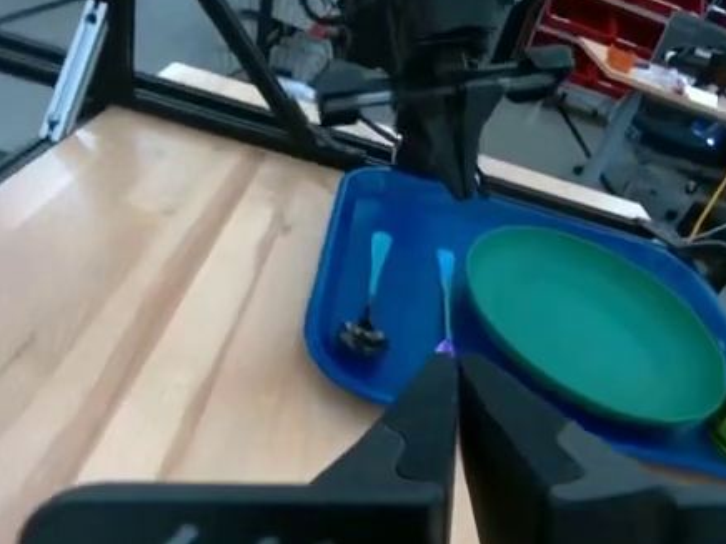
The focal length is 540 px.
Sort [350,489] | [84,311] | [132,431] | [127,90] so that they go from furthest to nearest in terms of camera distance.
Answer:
[127,90]
[84,311]
[132,431]
[350,489]

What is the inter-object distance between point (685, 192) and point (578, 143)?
2.442 feet

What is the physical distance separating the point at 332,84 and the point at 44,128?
0.32 metres

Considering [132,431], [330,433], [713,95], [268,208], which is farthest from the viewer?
[713,95]

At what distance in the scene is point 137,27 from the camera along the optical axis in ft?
1.89

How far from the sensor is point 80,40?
538 millimetres

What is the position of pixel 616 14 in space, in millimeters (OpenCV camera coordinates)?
(1663, -1689, 3429)

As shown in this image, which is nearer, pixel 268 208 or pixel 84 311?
pixel 84 311

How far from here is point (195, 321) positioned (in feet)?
1.27

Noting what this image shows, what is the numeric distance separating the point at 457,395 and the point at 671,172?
144.03 inches

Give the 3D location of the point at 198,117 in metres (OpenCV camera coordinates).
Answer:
(-0.179, -0.170, 0.608)

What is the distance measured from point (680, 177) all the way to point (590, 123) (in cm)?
89.9

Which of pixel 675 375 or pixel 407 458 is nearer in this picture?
pixel 407 458

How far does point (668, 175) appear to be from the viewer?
313.8 cm

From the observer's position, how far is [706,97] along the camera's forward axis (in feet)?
7.08

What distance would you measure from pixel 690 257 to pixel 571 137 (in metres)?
3.24

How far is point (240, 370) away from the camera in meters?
0.36

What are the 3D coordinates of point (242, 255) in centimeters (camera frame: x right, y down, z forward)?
(-10.0, -1.4, 45.9)

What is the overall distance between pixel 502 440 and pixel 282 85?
1.874 ft

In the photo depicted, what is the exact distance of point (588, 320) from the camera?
50.2cm

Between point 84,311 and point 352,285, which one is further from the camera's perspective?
point 352,285

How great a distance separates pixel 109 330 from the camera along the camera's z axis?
36.3 centimetres

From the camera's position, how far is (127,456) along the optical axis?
29.8cm
